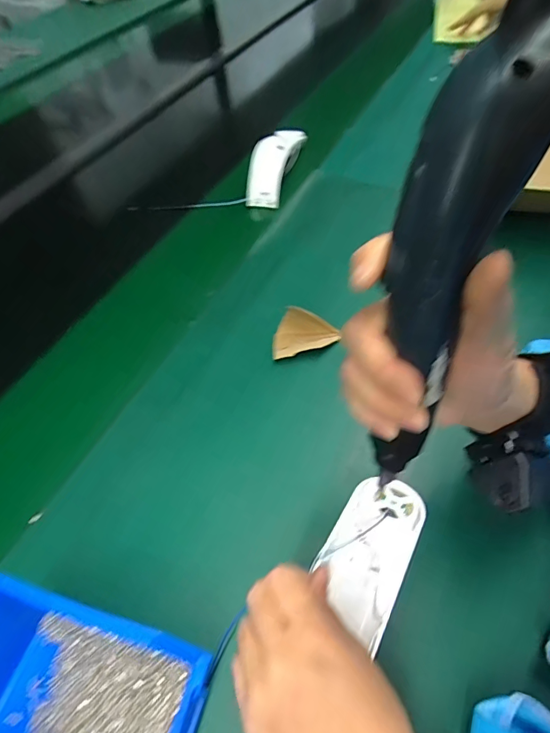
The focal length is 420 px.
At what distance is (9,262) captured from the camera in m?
1.748

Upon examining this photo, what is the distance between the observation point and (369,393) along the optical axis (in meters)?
0.201

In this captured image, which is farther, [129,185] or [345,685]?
[129,185]

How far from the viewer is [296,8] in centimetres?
175.6

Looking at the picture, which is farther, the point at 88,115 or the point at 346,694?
the point at 88,115

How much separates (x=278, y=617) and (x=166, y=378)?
291 millimetres

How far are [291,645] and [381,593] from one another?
3.70 inches

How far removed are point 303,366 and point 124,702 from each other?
0.281 metres

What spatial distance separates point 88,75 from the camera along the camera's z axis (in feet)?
4.482

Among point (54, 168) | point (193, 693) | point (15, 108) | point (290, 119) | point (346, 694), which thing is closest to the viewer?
point (346, 694)

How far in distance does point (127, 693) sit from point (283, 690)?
126 millimetres

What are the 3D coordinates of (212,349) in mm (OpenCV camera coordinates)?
(-68, -18, 460)

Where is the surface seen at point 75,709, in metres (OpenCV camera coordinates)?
(-0.126, 0.216, 0.266)

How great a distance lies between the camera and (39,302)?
6.118 ft

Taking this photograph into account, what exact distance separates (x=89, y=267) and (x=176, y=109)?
781 millimetres

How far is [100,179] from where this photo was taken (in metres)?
2.038

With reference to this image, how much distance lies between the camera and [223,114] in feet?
4.527

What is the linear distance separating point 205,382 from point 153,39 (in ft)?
5.987

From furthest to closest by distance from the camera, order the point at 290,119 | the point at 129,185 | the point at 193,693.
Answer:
the point at 129,185 → the point at 290,119 → the point at 193,693

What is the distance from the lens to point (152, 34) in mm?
1626

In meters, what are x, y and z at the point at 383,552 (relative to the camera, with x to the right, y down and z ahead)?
(0.074, 0.128, 0.289)

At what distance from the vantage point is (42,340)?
6.144 ft
